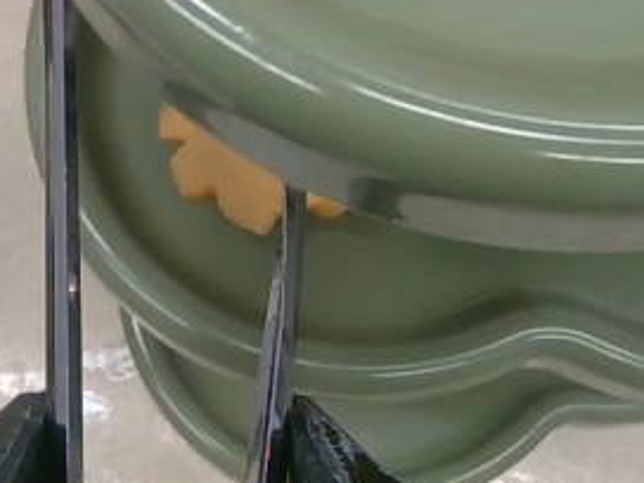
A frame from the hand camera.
Q1. closest to cam between the point at <327, 1> and the point at <635, 297>?
A1. The point at <327, 1>

Q2. Given the point at <271, 443> and the point at <287, 110>, return the one closer to the camera.
A2. The point at <287, 110>

Q3. Which is nearer in depth, the point at <477, 391> or the point at <638, 339>?
A3. The point at <638, 339>

Q4. Give the depth of the point at <387, 391> relative to the camera. (in centimetres)
A4. 19.0 cm

Q5. What's the 3D distance the point at <635, 297> to the point at <271, 443> in centimetres?
A5. 10.2 cm

Q6. How far do you reckon the point at <287, 110> is from the point at <477, 391> in centimetres?
A6. 25.3 cm

